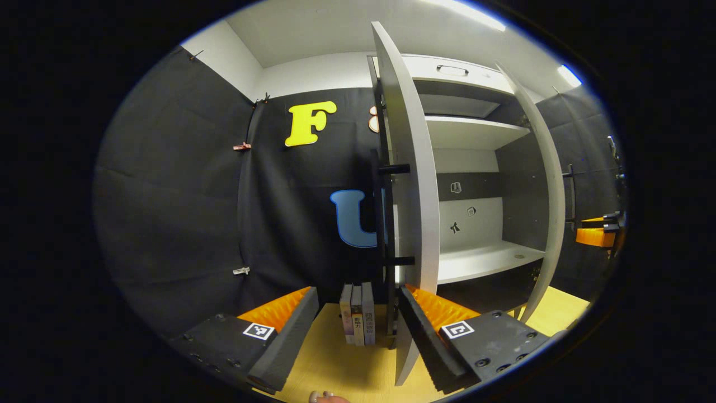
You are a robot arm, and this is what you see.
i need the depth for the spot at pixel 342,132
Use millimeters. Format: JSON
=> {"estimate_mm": 906}
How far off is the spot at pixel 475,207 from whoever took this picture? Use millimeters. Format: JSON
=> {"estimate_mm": 591}
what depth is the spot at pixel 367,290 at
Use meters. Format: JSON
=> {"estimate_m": 0.543}
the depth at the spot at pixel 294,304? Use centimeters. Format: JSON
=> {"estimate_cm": 10.7}
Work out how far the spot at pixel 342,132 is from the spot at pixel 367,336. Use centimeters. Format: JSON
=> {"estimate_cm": 105.3}
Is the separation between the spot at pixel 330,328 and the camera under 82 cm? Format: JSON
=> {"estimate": true}
